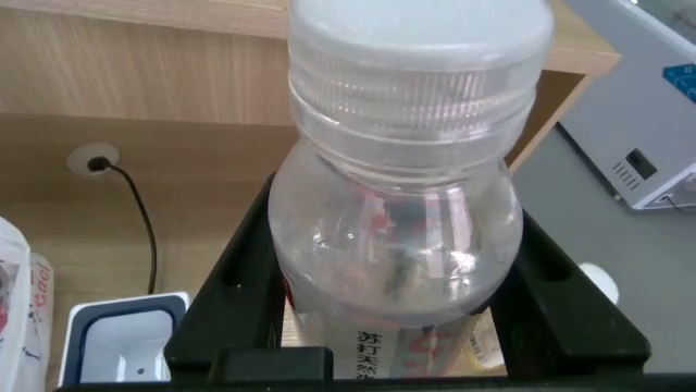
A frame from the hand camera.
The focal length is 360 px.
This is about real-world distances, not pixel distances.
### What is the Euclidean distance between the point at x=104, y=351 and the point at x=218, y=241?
about 15.6cm

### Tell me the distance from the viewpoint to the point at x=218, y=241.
about 42.9cm

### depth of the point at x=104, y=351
about 30.9cm

